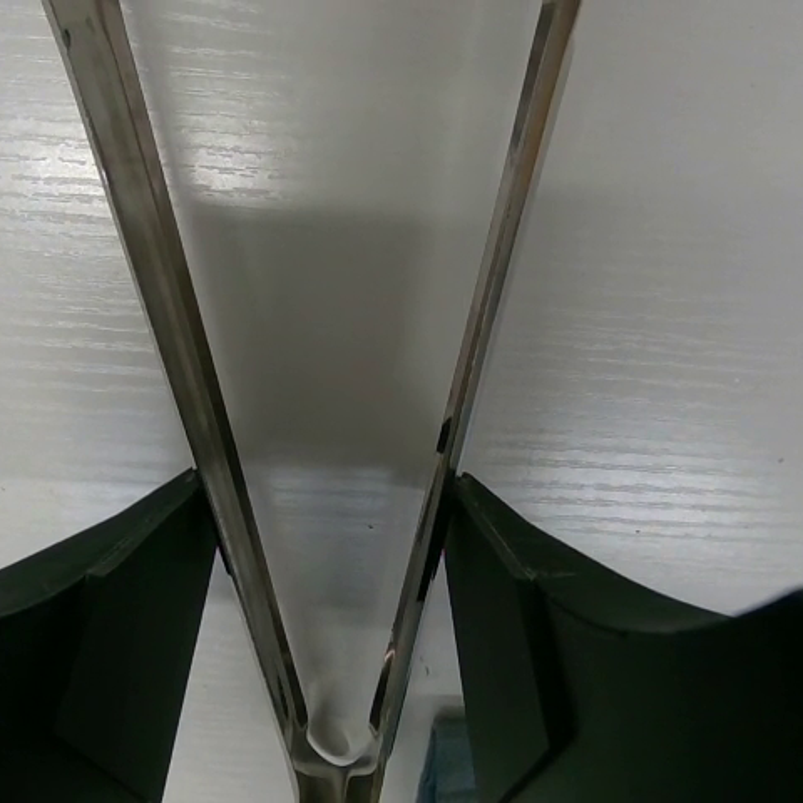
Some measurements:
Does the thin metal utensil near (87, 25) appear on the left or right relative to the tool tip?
left
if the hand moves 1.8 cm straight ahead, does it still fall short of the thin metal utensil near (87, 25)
yes
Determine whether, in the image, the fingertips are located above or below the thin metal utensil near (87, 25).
below
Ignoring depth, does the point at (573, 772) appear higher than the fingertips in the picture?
no
